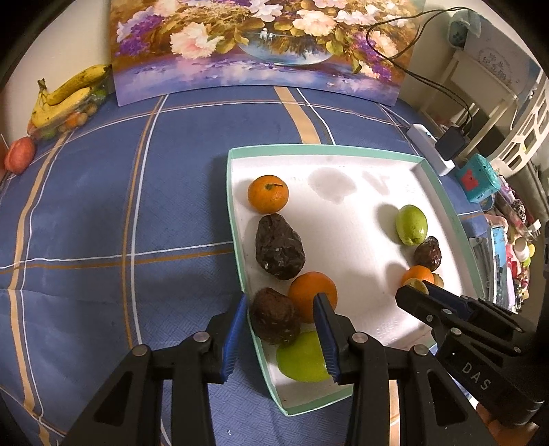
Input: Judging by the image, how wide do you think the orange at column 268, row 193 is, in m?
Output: Approximately 0.036 meters
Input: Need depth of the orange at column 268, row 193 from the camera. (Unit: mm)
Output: Approximately 171 millimeters
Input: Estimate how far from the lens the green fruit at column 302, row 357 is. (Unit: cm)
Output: Approximately 11.9 centimeters
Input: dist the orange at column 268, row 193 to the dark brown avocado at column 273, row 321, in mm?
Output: Approximately 102 millimeters
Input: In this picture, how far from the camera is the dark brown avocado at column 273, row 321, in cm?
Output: Approximately 11.9 centimeters
